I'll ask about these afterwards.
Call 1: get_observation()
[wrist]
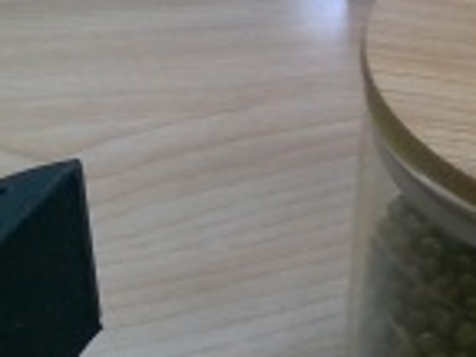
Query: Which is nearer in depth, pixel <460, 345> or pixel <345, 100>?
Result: Pixel <460, 345>.
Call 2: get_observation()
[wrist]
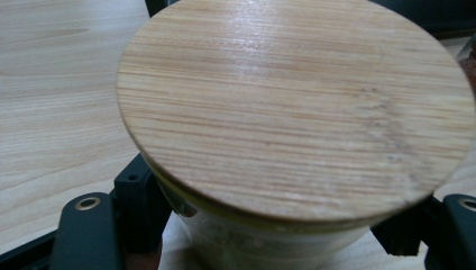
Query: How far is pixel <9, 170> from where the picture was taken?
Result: 13.2 centimetres.
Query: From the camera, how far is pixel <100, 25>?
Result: 22.2 centimetres.
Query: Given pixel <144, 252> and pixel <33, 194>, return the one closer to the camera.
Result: Pixel <144, 252>.
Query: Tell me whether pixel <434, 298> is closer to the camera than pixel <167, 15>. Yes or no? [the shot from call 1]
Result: Yes.
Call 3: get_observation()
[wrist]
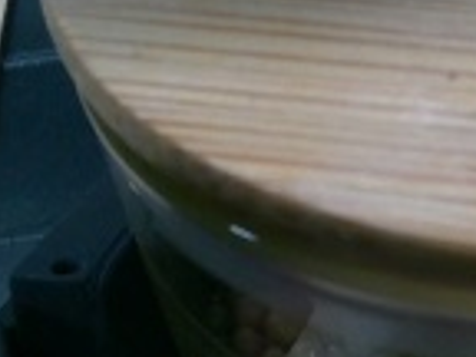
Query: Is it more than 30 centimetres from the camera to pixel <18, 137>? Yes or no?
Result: No.
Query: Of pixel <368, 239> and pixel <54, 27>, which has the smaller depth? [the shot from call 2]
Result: Pixel <368, 239>.
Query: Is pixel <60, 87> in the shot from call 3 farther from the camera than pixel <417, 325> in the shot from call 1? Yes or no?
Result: Yes.
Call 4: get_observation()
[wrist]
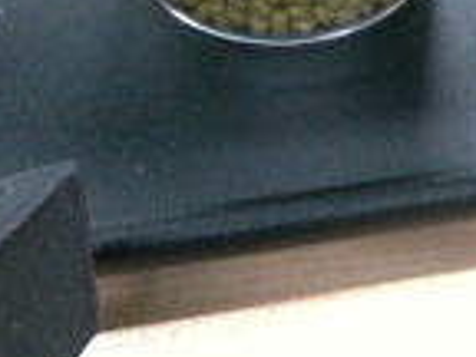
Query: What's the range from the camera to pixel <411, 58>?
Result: 13.3 centimetres.
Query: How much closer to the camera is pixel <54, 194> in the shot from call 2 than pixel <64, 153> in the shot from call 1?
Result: 9.6 centimetres.
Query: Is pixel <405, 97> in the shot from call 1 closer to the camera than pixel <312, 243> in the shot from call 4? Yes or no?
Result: Yes.
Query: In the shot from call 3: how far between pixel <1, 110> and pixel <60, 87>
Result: 1.4 centimetres.
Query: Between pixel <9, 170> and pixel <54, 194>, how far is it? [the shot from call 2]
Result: 3.4 centimetres.
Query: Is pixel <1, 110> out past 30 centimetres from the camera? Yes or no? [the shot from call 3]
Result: No.
